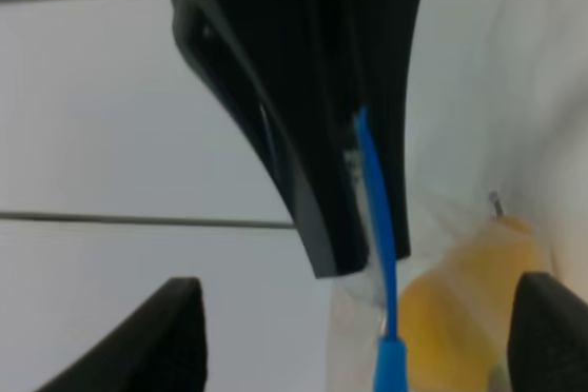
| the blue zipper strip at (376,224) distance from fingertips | 2.5 cm. |
